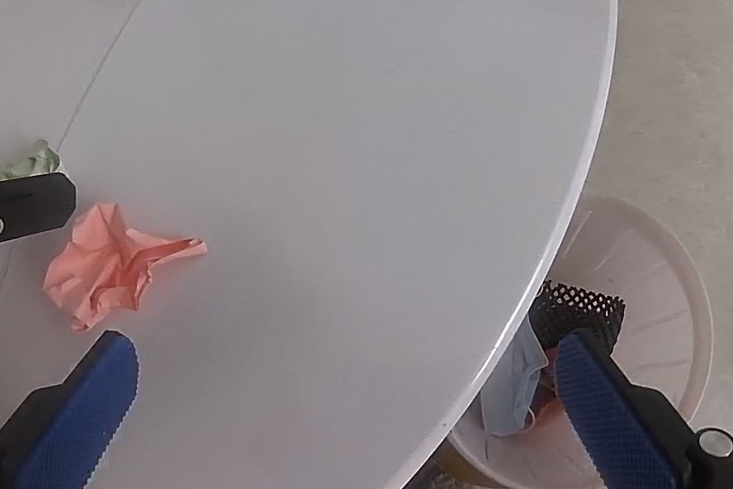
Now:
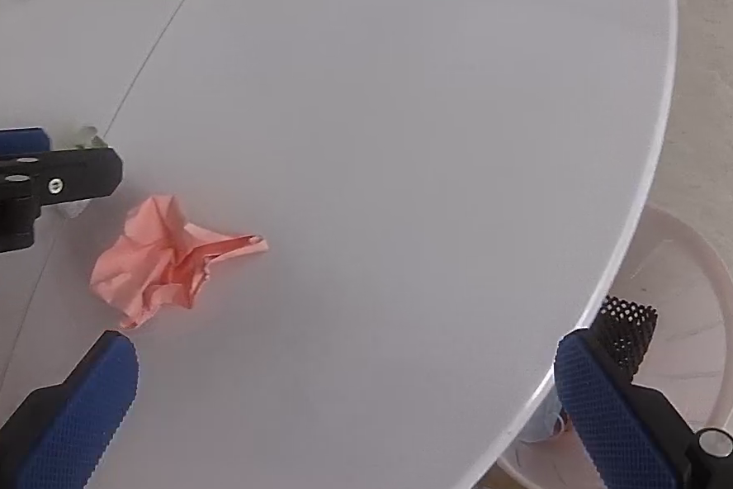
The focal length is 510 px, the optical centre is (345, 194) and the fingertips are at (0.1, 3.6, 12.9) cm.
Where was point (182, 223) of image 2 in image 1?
[124, 229]
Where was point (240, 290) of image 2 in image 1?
[184, 291]
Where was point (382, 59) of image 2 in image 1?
[320, 64]
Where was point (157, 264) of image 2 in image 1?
[104, 269]
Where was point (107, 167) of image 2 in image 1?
[57, 194]
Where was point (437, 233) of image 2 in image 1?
[374, 230]
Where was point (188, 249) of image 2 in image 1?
[131, 254]
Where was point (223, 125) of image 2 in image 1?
[166, 134]
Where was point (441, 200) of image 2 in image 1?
[377, 198]
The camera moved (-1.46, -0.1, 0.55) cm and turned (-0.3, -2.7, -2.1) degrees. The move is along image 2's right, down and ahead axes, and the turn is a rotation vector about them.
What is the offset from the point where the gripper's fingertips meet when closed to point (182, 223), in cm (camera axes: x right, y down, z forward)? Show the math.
Same point in image 1: (124, 229)
Lens distortion: too large to triangulate
Depth by eye ≈ 16.7 cm
Right of the camera ≈ -5.5 cm
Down from the camera ≈ 1.0 cm
From the fingertips = (right, down, depth) - fingertips = (-5.5, 1.0, 16.7) - (0.1, 3.6, 12.9) = (-5.6, -2.6, 3.8) cm
Is that point where the fingertips would close? no
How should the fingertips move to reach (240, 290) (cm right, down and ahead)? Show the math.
Same point in image 1: (184, 291)
Lens distortion: too large to triangulate
Depth by eye ≈ 17.8 cm
Right of the camera = (x - centre x) · depth / focal length = (240 - 345) · 17.8 / 510 = -3.7 cm
Down from the camera = (y - centre y) · depth / focal length = (290 - 194) · 17.8 / 510 = 3.4 cm
From the fingertips = (right, down, depth) - fingertips = (-3.7, 3.4, 17.8) - (0.1, 3.6, 12.9) = (-3.8, -0.2, 4.9) cm
Is that point where the fingertips would close? no
